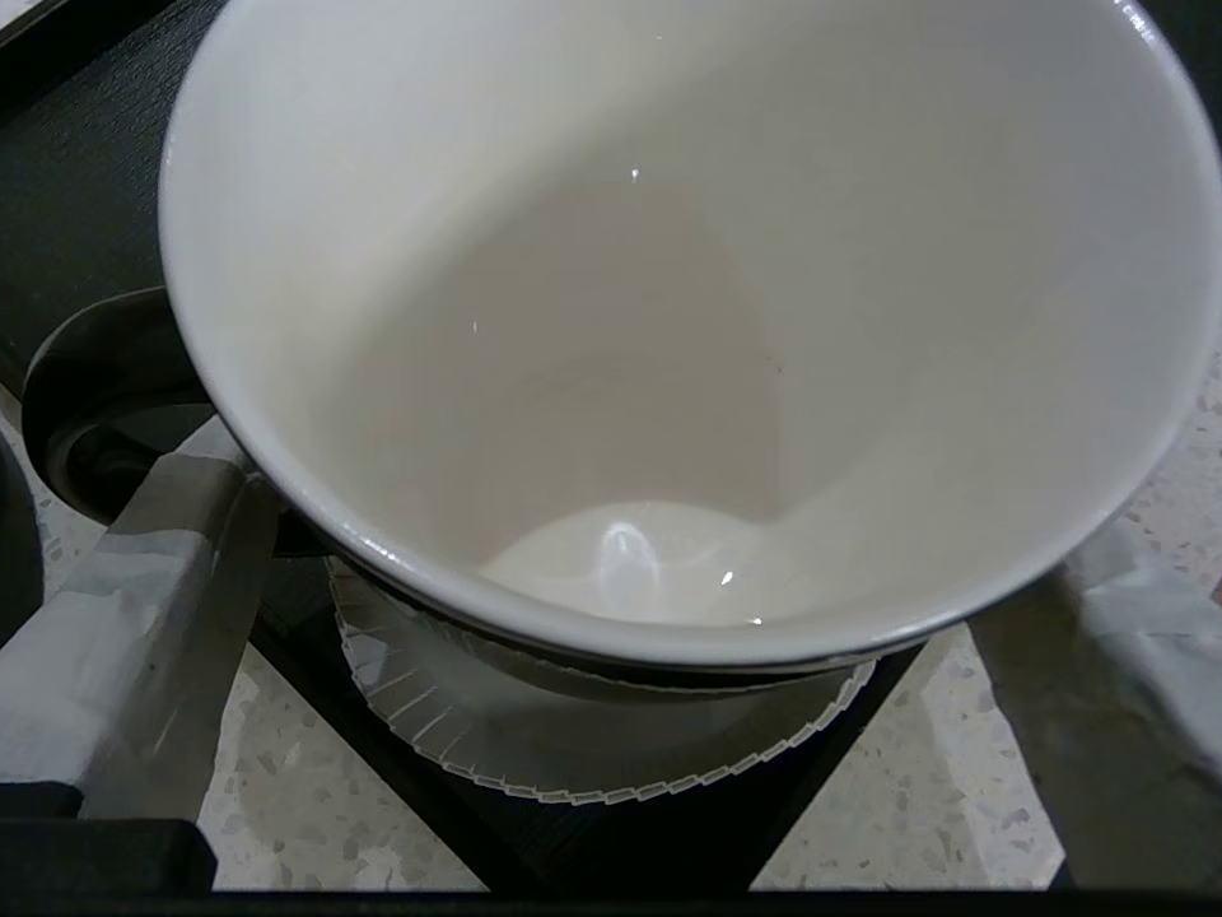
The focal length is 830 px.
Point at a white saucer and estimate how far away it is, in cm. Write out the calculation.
Location: (550, 746)
Opposite edges: (348, 664), (789, 747)
Apparent span = √((789 − 348)² + (747 − 664)²) = 449 px
True span ≈ 7.5 cm
Depth = focal length × true span ÷ apparent span = 830 × 7.5 ÷ 449 = 13.9 cm
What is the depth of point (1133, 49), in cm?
6.8
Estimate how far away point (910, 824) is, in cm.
14.6
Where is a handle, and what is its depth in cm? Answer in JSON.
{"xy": [75, 454], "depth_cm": 10.5}
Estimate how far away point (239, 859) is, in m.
0.15
